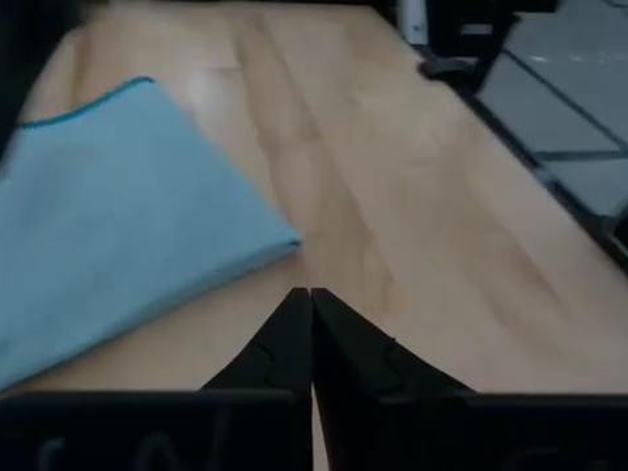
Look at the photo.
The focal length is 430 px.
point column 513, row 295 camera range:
0.248 metres
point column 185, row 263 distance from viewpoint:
0.222 metres
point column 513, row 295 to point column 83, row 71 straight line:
0.361 metres
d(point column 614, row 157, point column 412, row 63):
1.565 metres
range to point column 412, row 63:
0.446 metres
